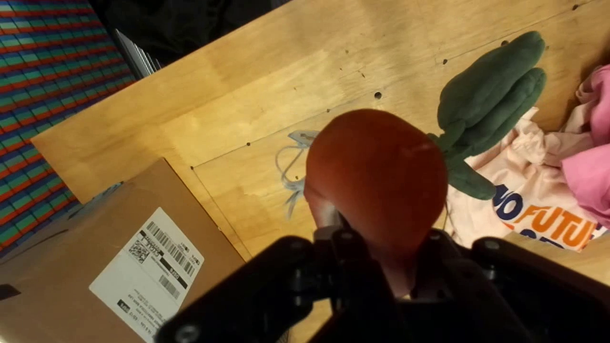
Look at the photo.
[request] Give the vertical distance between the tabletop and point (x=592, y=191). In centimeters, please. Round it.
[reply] 10
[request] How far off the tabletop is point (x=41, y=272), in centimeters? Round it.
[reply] 26
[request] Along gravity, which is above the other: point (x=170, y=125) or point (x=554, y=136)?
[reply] point (x=554, y=136)
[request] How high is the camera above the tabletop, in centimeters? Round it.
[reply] 47
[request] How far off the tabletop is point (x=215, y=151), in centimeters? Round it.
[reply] 0
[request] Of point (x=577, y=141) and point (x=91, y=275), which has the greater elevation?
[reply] point (x=91, y=275)
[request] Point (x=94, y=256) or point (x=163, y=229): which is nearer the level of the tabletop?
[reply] point (x=163, y=229)
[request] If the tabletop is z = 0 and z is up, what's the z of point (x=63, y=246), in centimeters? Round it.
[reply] 23
